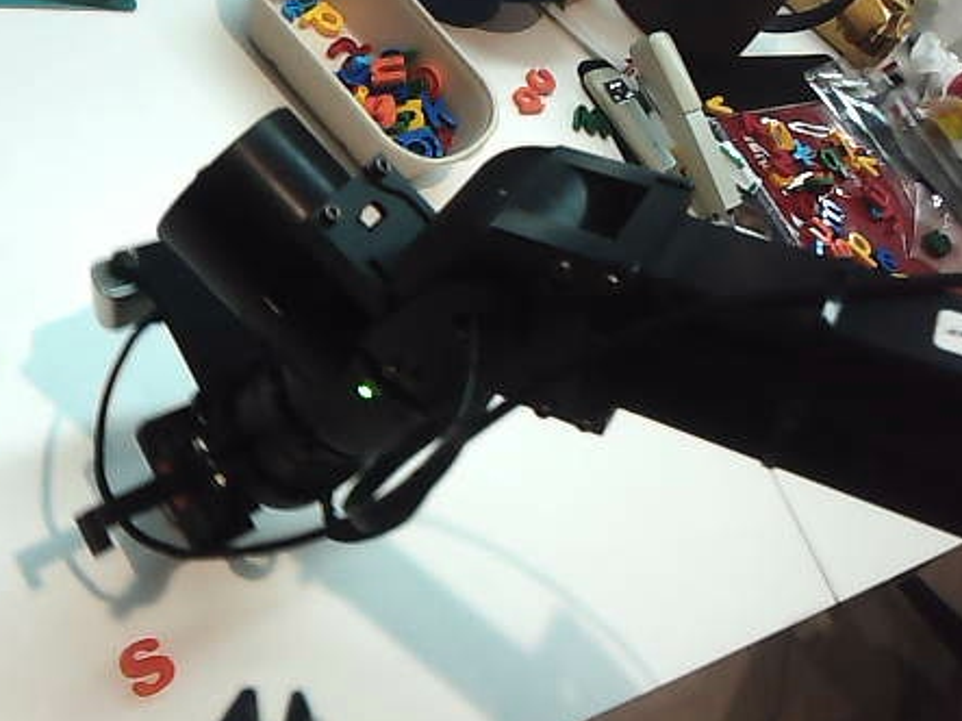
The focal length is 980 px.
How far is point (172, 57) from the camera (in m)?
0.612
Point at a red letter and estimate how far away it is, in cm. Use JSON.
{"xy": [137, 656], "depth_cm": 43.9}
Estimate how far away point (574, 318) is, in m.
0.256
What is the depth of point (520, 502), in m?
0.570
